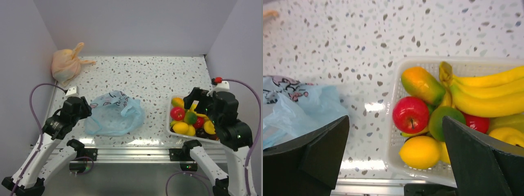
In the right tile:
Seen from the camera, the lemon at x=420, y=151 lies at a depth of 0.320m.
The lemon at x=420, y=151 measures 0.075m across.
distance from the red apple at x=410, y=114 to the mango at x=422, y=85 is roughly 0.069m
The width of the red apple at x=410, y=114 is 0.075m.
